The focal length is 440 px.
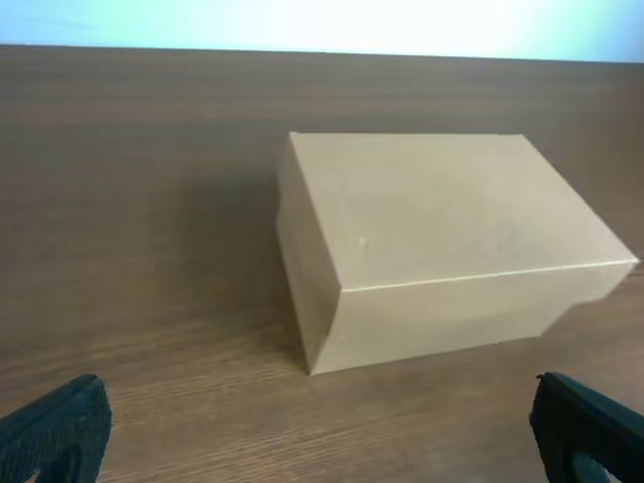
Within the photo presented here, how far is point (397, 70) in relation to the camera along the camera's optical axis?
600mm

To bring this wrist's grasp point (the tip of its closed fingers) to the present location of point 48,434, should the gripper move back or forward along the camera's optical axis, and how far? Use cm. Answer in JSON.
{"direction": "back", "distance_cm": 2.0}

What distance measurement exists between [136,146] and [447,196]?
0.297 meters

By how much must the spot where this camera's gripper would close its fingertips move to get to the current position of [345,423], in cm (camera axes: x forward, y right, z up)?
(18.4, 1.5, -8.3)

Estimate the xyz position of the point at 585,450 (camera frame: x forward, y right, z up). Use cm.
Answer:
(7.7, 4.8, -3.8)

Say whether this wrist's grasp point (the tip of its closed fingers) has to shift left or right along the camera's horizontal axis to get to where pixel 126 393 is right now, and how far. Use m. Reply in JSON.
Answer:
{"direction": "left", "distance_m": 0.121}

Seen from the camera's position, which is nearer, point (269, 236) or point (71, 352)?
point (71, 352)

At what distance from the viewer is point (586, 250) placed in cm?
26.4

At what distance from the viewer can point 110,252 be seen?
1.091 ft

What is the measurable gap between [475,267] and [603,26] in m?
0.684

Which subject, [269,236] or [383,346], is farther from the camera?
[269,236]

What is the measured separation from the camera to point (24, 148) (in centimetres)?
38.8

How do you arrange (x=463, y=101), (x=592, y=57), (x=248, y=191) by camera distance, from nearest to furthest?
1. (x=248, y=191)
2. (x=463, y=101)
3. (x=592, y=57)

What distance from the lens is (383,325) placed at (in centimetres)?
25.2

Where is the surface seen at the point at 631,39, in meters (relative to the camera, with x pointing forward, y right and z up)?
(0.725, 0.524, 0.342)

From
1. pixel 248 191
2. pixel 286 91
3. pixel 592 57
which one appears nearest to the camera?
pixel 248 191

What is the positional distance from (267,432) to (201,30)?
0.472m

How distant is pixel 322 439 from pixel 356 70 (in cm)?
47.1

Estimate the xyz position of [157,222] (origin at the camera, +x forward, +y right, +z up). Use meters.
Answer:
(0.360, -0.135, 0.016)

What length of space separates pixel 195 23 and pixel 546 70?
1.759 ft

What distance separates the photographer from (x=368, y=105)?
0.528 m

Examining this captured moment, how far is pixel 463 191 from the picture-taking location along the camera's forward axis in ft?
0.929

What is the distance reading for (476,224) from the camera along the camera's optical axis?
0.860 feet

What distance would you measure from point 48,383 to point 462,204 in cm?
27.8

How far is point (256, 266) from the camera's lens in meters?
0.348

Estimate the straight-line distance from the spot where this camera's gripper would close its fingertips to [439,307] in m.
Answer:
0.170
